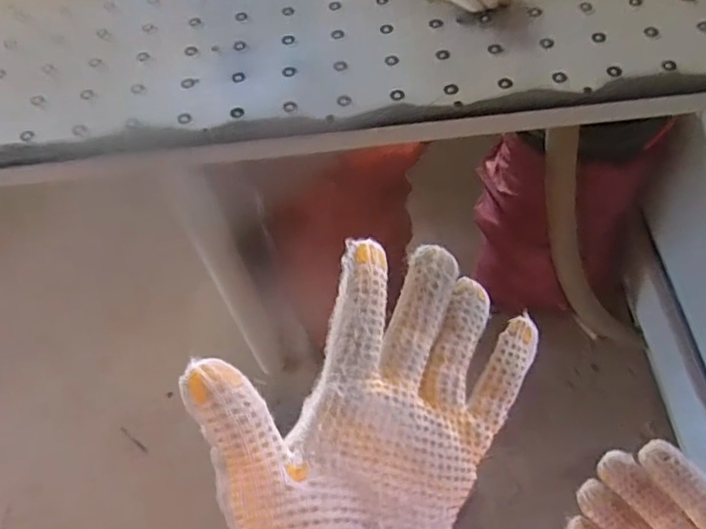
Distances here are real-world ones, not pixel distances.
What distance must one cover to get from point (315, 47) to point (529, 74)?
33.0 centimetres

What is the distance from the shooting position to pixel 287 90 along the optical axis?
877 millimetres

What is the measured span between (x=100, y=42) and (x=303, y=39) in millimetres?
339

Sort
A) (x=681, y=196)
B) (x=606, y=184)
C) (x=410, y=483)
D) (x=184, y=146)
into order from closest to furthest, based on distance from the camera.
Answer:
(x=410, y=483), (x=184, y=146), (x=681, y=196), (x=606, y=184)

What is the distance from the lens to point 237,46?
939 millimetres

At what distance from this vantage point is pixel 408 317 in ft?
0.91

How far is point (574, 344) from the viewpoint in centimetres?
164.4

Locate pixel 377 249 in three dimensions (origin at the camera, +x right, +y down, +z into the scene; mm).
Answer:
(12, -7, 284)

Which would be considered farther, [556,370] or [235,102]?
[556,370]

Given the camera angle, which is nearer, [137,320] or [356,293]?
[356,293]

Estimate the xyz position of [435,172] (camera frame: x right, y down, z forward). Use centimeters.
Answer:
(26.0, -28.2, 181.3)

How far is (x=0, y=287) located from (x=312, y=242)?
4.215 feet

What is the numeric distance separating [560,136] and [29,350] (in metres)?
1.58

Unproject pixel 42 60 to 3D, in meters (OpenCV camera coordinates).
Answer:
(-0.503, -0.327, 0.960)

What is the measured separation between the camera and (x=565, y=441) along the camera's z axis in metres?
1.50

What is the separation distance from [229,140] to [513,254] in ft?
2.96

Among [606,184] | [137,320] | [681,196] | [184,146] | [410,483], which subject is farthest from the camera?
[137,320]

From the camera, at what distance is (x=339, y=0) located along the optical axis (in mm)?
999

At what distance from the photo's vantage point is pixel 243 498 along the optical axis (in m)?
0.22

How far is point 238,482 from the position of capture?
0.22 metres

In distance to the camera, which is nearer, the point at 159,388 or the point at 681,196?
the point at 681,196

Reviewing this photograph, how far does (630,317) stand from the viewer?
5.263 ft
